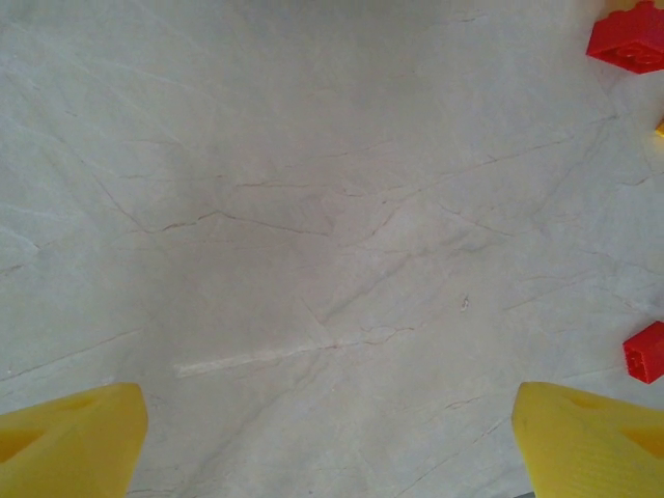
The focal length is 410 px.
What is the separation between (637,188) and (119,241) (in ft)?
1.097

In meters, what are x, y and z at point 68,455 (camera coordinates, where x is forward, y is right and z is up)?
(0.067, -0.043, -0.034)

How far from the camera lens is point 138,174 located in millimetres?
192

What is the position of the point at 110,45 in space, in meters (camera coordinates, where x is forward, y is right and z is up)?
(0.179, -0.096, 0.091)

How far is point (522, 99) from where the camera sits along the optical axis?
24.4cm

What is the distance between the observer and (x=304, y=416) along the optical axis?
24.4 cm

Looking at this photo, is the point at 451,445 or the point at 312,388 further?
the point at 451,445

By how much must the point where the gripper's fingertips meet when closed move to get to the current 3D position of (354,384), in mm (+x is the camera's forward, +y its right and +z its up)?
(157, 17, -47)

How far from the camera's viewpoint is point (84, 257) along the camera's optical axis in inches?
7.58

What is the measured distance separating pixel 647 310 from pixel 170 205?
35.2cm

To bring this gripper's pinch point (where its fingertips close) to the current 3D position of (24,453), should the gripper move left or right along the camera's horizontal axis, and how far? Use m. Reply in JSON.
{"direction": "left", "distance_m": 0.047}

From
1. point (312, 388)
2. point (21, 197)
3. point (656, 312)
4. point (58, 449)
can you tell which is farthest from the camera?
point (656, 312)

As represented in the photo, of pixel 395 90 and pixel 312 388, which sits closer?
pixel 395 90

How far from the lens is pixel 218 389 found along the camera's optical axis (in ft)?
0.737

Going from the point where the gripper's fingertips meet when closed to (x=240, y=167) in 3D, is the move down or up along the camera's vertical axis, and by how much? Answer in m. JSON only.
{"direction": "up", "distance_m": 0.077}

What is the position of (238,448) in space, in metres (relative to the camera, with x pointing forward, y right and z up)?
(0.235, -0.051, -0.115)

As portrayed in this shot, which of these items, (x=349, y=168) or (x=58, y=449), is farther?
(x=349, y=168)

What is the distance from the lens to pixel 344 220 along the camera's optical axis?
227 millimetres

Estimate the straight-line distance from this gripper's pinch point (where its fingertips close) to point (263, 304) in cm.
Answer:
13.5

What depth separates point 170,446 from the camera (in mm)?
223

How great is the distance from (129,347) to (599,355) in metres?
0.326

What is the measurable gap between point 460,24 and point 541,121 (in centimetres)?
7.9

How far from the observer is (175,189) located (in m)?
0.198

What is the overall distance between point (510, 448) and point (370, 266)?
0.188 meters

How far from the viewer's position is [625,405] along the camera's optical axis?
7.5 cm

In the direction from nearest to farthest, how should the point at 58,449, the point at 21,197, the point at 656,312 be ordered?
the point at 58,449
the point at 21,197
the point at 656,312

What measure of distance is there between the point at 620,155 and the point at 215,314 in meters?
0.284
